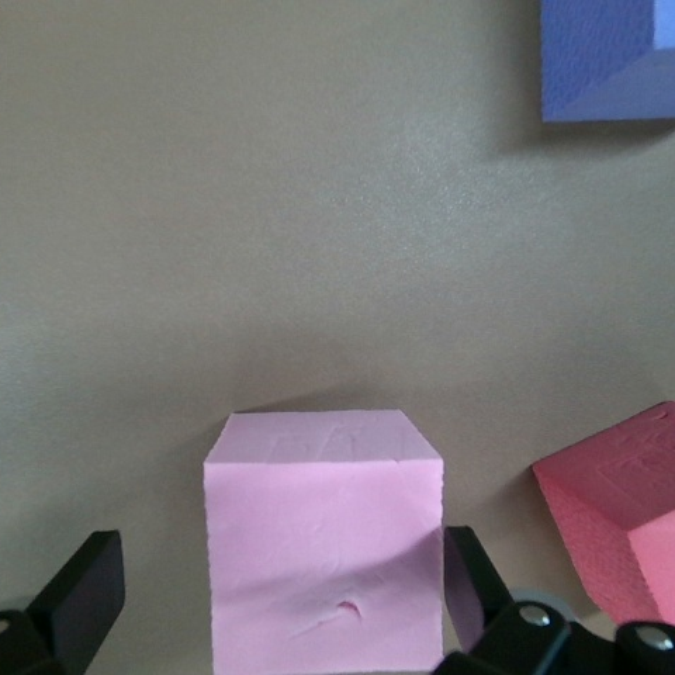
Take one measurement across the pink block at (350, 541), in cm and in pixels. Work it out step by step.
Actual size ≈ 6.1 cm
Opposite edges: (209, 545), (441, 539)
Size in the image = sqrt((441 - 209)^2 + (545 - 539)^2) = 232 px
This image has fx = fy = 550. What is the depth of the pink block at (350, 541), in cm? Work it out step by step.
Depth = focal length * actual size / size in the image = 550 * 6.1 / 232 = 14.5 cm
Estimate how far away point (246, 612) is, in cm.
14.3
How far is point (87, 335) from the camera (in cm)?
19.2
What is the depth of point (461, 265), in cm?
19.8
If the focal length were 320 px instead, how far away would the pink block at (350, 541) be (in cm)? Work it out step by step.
Depth = focal length * actual size / size in the image = 320 * 6.1 / 232 = 8.4 cm
